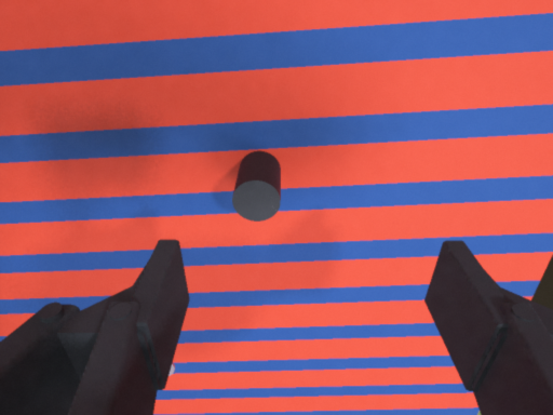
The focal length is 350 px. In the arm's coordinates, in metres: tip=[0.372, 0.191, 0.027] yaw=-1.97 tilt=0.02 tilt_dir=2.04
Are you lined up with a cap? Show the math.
Cap: at (257, 187)
Spot straight below the gripper: (299, 173)
Gap right in the picture ≈ -0.017 m
Gap up in the picture ≈ 0.008 m, ignoring height (the point only appears below the landing spot because of the viewpoint)
Picture right, in the arm's axes = (cos(yaw), sin(yaw)) = (cos(-1.97), sin(-1.97)) = (-0.389, -0.921)
Picture up, in the arm's axes = (-sin(yaw), cos(yaw)) = (0.921, -0.389)
Move = gap right × picture right + gap up × picture up = -0.017 × (-0.389, -0.921) + 0.008 × (0.921, -0.389) = (0.014, 0.013) m
New position = tip + move = (0.372, 0.191) + (0.014, 0.013) = (0.386, 0.204) m
Distance to move = √(0.014² + 0.013²) = 0.019 m
Lined up (within 0.02 m)? 0.019 < 0.02, so yes
